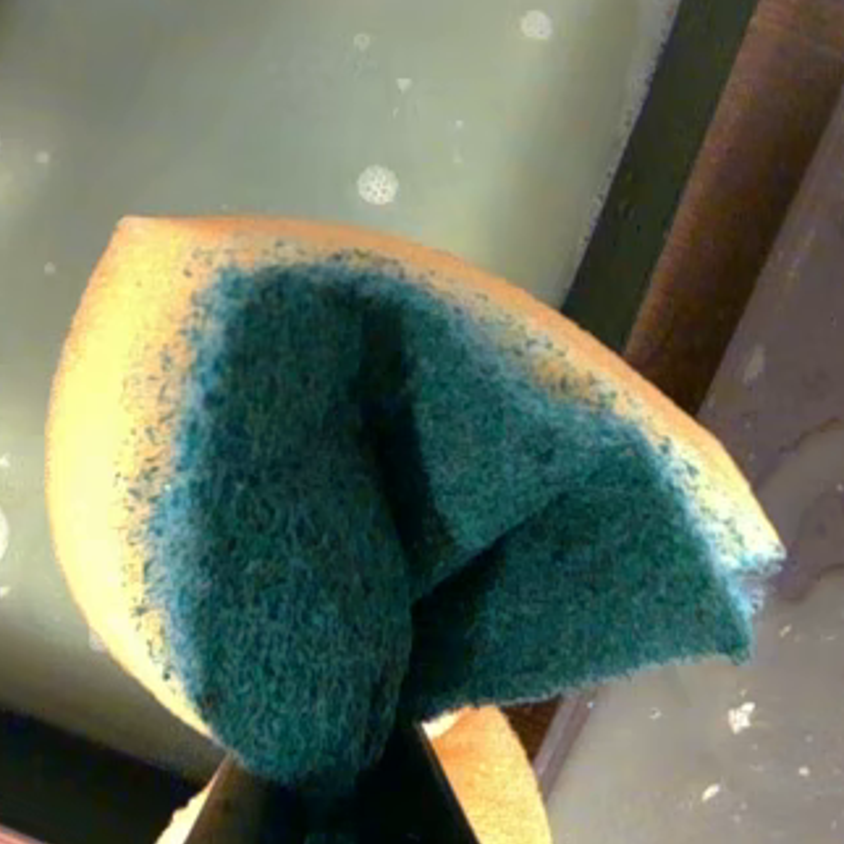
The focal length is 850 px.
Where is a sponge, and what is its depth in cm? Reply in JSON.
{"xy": [404, 520], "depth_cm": 8.3}
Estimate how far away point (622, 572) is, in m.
0.082
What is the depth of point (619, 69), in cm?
21.4
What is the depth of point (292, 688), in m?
0.072
